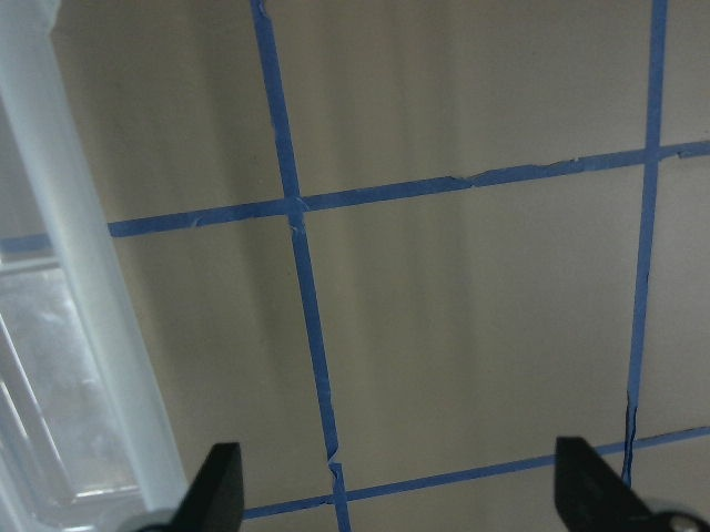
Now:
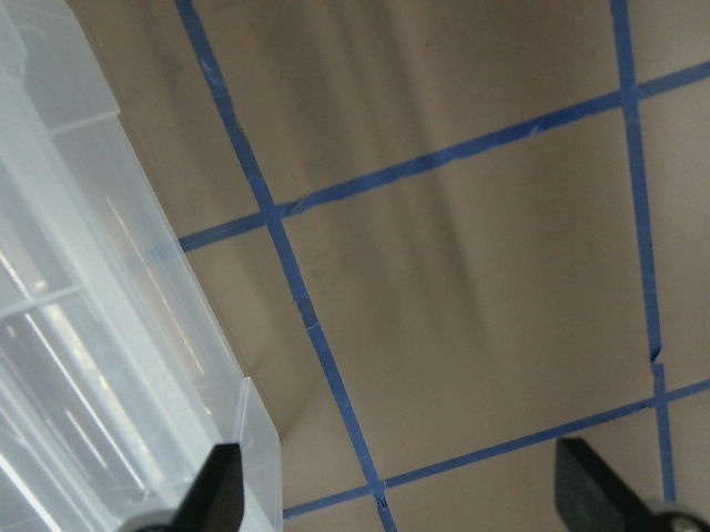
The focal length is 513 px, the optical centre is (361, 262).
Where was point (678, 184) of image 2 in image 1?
[349, 295]
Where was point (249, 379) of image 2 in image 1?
out of view
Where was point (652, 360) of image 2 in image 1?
[329, 459]
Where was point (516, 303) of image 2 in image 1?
[183, 385]
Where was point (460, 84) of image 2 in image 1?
[115, 165]
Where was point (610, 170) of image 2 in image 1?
[278, 271]
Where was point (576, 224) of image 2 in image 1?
[244, 318]
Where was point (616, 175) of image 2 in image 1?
[284, 277]
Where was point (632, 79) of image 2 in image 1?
[297, 189]
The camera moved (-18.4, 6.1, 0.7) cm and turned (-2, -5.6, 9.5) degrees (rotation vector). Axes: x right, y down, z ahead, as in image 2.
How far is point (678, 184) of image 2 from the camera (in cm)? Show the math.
Same point in image 1: (349, 295)
Lens distortion: small
Without the rotation = (349, 295) rotated by (2, 5.6, -9.5) degrees = (403, 275)
Disparity in x = 403 − 678 = -275 px
Pixels from centre = 403 − 361 = 42 px
Depth = (focal length × move right − pixels from centre × move ahead) ÷ disparity = (513 × (-18.4) − 42 × 0.7) ÷ (-275) = (-9439.2 − 29.4) ÷ (-275) = -9468.6 ÷ (-275) = 34.4 cm
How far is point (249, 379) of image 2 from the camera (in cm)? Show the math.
Same point in image 1: out of view, so can't triangulate
Depth ≈ 36.6 cm
